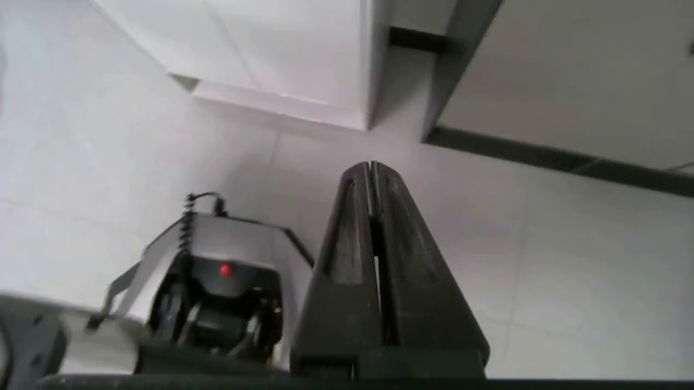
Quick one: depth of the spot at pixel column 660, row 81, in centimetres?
63.7 cm

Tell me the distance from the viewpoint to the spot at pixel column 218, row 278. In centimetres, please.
102.6 cm

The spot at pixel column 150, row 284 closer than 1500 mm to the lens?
yes

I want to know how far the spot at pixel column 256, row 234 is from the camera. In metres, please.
1.036 m

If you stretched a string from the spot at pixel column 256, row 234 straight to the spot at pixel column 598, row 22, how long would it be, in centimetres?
89.8 cm

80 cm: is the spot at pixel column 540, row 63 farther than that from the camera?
no

